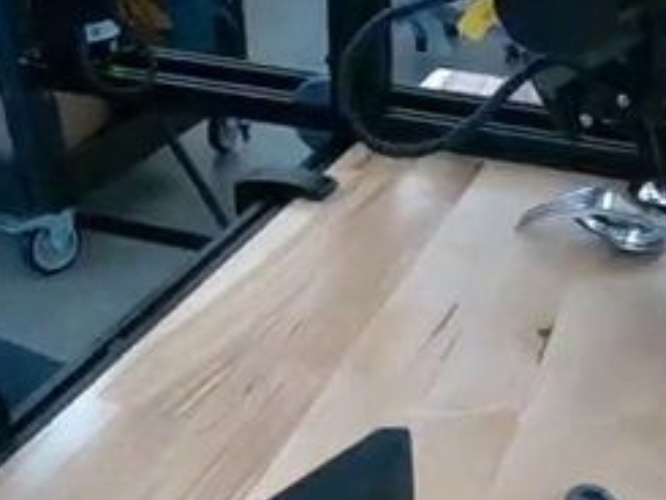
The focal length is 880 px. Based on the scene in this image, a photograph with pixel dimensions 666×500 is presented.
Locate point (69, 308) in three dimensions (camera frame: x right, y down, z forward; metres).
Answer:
(-0.483, 0.116, 1.807)

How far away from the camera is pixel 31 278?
6.289ft

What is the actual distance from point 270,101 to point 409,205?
0.17m

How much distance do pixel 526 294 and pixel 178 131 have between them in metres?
1.92

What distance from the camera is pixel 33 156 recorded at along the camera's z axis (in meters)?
1.82

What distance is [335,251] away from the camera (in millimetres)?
509

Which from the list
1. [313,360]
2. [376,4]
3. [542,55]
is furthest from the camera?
[376,4]

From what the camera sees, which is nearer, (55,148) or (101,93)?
(101,93)

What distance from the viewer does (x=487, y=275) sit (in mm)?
480

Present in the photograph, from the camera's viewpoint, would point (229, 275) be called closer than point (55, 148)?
Yes

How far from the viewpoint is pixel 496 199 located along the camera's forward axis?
0.56 m

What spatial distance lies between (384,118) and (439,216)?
13.4 cm

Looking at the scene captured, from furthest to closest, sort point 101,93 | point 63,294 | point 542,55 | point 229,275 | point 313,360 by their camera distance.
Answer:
point 63,294
point 101,93
point 229,275
point 313,360
point 542,55

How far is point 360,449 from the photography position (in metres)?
0.10

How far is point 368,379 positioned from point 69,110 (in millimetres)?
1628

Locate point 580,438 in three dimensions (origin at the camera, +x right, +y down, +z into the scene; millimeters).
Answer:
(104, 80, 358)

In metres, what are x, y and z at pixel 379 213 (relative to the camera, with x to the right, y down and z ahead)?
(0.030, -0.022, 0.548)

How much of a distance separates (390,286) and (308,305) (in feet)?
0.15

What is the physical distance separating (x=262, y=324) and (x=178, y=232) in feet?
5.20

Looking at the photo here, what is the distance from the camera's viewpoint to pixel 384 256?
1.650 feet

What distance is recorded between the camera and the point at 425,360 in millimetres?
414

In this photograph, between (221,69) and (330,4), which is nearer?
(330,4)

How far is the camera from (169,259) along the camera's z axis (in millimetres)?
1940
